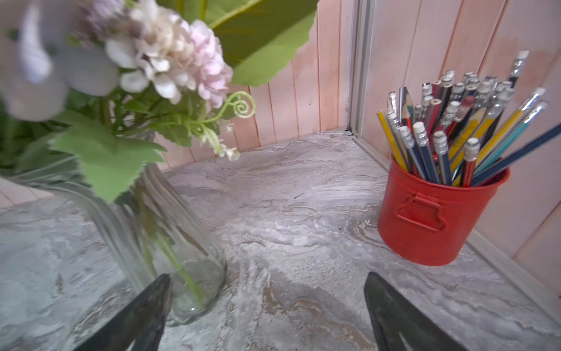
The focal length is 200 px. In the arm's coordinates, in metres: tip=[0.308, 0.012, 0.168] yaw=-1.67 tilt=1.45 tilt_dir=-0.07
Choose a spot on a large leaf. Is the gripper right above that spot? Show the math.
Large leaf: pixel (114, 157)
Spot straight below the gripper: below the image
Offset right in the image ~ -0.062 m
Offset up in the image ~ 0.024 m
Image right, in the arm's axes = (cos(yaw), sin(yaw)) = (cos(-1.67), sin(-1.67)) = (-0.099, -0.995)
Image up, in the arm's axes = (-sin(yaw), cos(yaw)) = (0.995, -0.099)
Move = offset right * image right + offset up * image up = -0.062 * (-0.099, -0.995) + 0.024 * (0.995, -0.099) = (0.030, 0.059) m
Goal = tip + move = (0.308, 0.012) + (0.030, 0.059) = (0.338, 0.071) m
Distance to move = sqrt(0.030**2 + 0.059**2) = 0.066 m
Lined up (within 0.02 m)? 0.066 >= 0.02, so no
